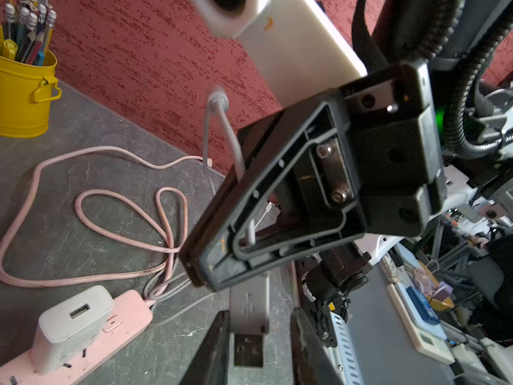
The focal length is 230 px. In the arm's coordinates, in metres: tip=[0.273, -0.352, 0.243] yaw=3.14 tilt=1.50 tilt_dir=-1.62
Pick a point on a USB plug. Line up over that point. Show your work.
USB plug: pixel (248, 303)
Where the gripper would land: (260, 319)
Gap right in the picture ≈ -0.009 m
Gap up in the picture ≈ 0.001 m
Picture right, in the arm's axes = (cos(yaw), sin(yaw)) = (cos(3.14), sin(3.14)) = (-1.000, 0.002)
Picture up, in the arm's axes = (-sin(yaw), cos(yaw)) = (-0.002, -1.000)
Move = gap right * picture right + gap up * picture up = -0.009 * (-1.000, 0.002) + 0.001 * (-0.002, -1.000) = (0.009, -0.001) m
Target = tip + move = (0.273, -0.352) + (0.009, -0.001) = (0.282, -0.353) m
Distance to move = sqrt(0.009^2 + (-0.001)^2) = 0.009 m
Lined up before the move (within 0.02 m)? 0.009 < 0.02, so yes
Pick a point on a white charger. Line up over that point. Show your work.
White charger: pixel (72, 323)
Where the gripper would land: (260, 319)
Gap right in the picture ≈ -0.082 m
Gap up in the picture ≈ 0.044 m
Picture right, in the arm's axes = (cos(yaw), sin(yaw)) = (cos(3.14), sin(3.14)) = (-1.000, 0.002)
Picture up, in the arm's axes = (-sin(yaw), cos(yaw)) = (-0.002, -1.000)
Move = gap right * picture right + gap up * picture up = -0.082 * (-1.000, 0.002) + 0.044 * (-0.002, -1.000) = (0.082, -0.044) m
Target = tip + move = (0.273, -0.352) + (0.082, -0.044) = (0.355, -0.396) m
Distance to move = sqrt(0.082^2 + (-0.044)^2) = 0.093 m
Lined up before the move (within 0.02 m)? 0.093 >= 0.02, so no
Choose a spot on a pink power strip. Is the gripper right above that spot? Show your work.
Pink power strip: pixel (129, 307)
Where the gripper would land: (260, 319)
Gap right in the picture ≈ -0.049 m
Gap up in the picture ≈ 0.100 m
Picture right, in the arm's axes = (cos(yaw), sin(yaw)) = (cos(3.14), sin(3.14)) = (-1.000, 0.002)
Picture up, in the arm's axes = (-sin(yaw), cos(yaw)) = (-0.002, -1.000)
Move = gap right * picture right + gap up * picture up = -0.049 * (-1.000, 0.002) + 0.100 * (-0.002, -1.000) = (0.049, -0.100) m
Target = tip + move = (0.273, -0.352) + (0.049, -0.100) = (0.322, -0.452) m
Distance to move = sqrt(0.049^2 + (-0.100)^2) = 0.111 m
Lined up (within 0.02 m)? 0.111 >= 0.02, so no
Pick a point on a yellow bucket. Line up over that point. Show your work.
Yellow bucket: pixel (5, 91)
Where the gripper would land: (260, 319)
Gap right in the picture ≈ -0.316 m
Gap up in the picture ≈ 0.274 m
Picture right, in the arm's axes = (cos(yaw), sin(yaw)) = (cos(3.14), sin(3.14)) = (-1.000, 0.002)
Picture up, in the arm's axes = (-sin(yaw), cos(yaw)) = (-0.002, -1.000)
Move = gap right * picture right + gap up * picture up = -0.316 * (-1.000, 0.002) + 0.274 * (-0.002, -1.000) = (0.315, -0.275) m
Target = tip + move = (0.273, -0.352) + (0.315, -0.275) = (0.588, -0.627) m
Distance to move = sqrt(0.315^2 + (-0.275)^2) = 0.418 m
Lined up before the move (within 0.02 m)? 0.418 >= 0.02, so no
